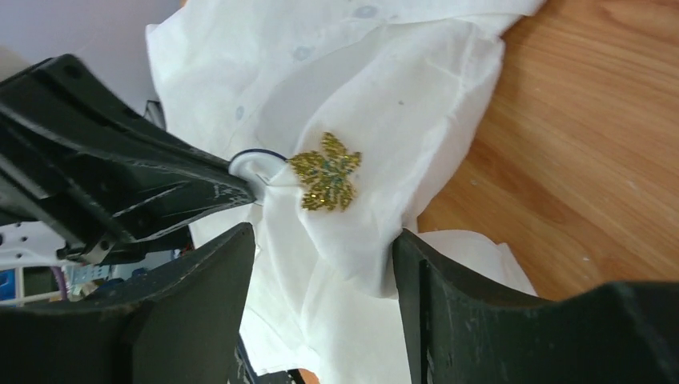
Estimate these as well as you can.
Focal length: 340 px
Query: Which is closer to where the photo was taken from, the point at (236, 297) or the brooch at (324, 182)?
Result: the point at (236, 297)
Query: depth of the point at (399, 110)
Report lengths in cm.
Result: approximately 18.5 cm
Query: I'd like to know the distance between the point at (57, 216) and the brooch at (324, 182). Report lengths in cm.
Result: approximately 14.2 cm
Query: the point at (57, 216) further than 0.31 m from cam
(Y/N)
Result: N
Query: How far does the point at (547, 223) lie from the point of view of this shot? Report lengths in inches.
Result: approximately 7.1 in
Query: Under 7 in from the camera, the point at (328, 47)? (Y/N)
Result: N
